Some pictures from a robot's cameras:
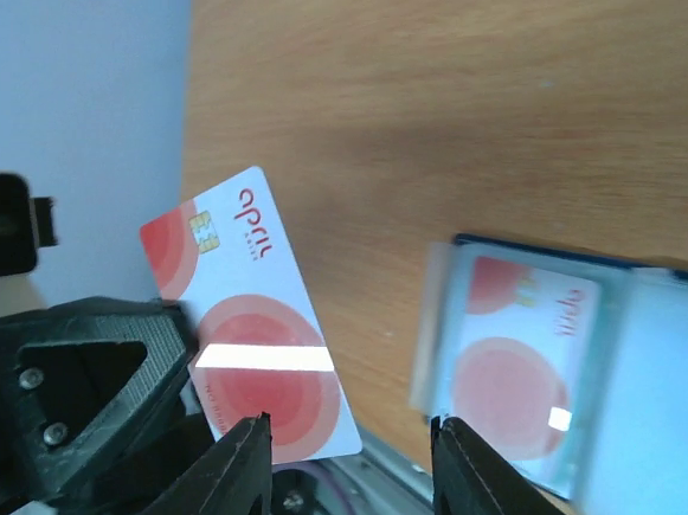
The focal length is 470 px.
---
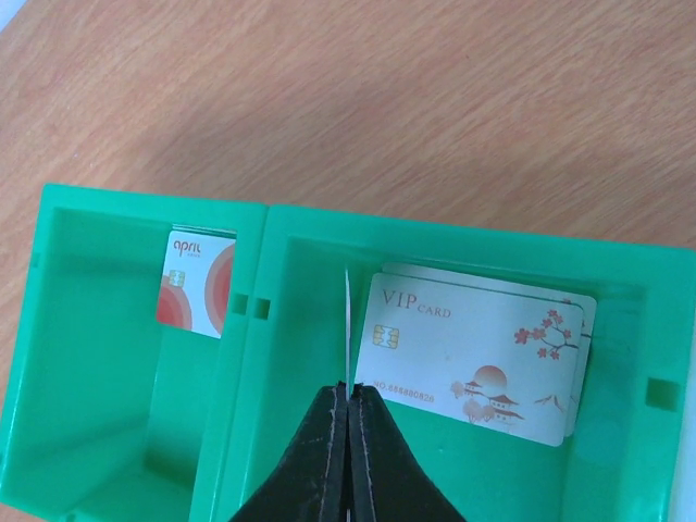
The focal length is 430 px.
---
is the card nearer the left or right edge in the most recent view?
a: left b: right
b
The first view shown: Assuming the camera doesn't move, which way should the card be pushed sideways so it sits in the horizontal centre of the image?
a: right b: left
a
